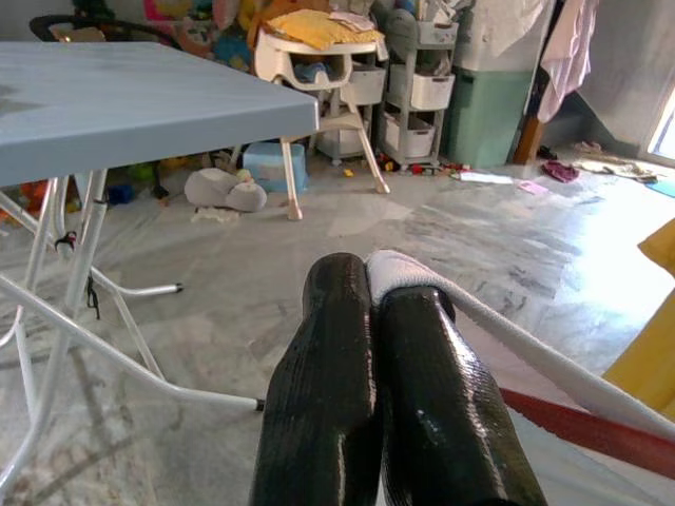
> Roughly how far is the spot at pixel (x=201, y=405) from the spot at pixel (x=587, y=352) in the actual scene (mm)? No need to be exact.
About 1062 millimeters.
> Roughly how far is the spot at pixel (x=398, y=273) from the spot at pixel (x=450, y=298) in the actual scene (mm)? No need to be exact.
About 12 millimeters.
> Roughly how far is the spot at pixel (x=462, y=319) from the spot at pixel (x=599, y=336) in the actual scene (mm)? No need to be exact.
About 1432 millimeters.
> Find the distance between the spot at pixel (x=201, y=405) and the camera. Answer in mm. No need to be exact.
About 1001 millimeters.
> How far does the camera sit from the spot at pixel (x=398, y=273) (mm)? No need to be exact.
About 84 millimeters.
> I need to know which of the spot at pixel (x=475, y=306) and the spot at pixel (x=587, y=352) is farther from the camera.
The spot at pixel (x=587, y=352).
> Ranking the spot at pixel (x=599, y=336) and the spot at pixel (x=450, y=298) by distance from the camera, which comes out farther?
The spot at pixel (x=599, y=336).
